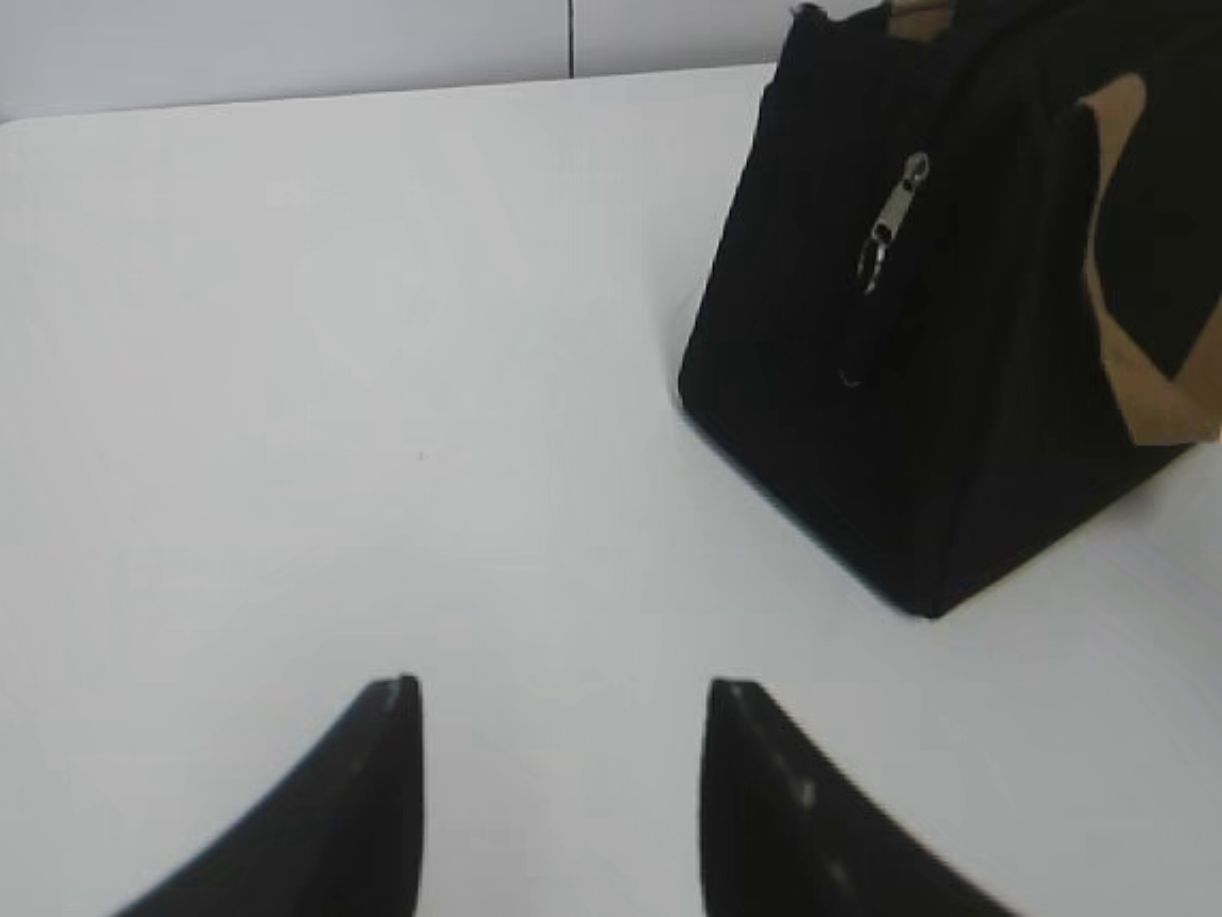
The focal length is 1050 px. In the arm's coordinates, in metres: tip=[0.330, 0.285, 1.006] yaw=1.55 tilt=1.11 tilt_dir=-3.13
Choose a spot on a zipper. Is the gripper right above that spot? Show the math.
Zipper: pixel (896, 220)
Spot straight below the gripper: below the image
Offset right in the image ≈ 0.110 m
Offset up in the image ≈ 0.248 m
Image right, in the arm's axes = (cos(yaw), sin(yaw)) = (cos(1.55), sin(1.55)) = (0.021, 1.000)
Image up, in the arm's axes = (-sin(yaw), cos(yaw)) = (-1.000, 0.021)
Move = offset right * image right + offset up * image up = 0.110 * (0.021, 1.000) + 0.248 * (-1.000, 0.021) = (-0.246, 0.115) m
Target = tip + move = (0.330, 0.285) + (-0.246, 0.115) = (0.084, 0.400) m
Length of the move = sqrt((-0.246)^2 + 0.115^2) = 0.272 m
Lined up (within 0.02 m)? 0.272 >= 0.02, so no
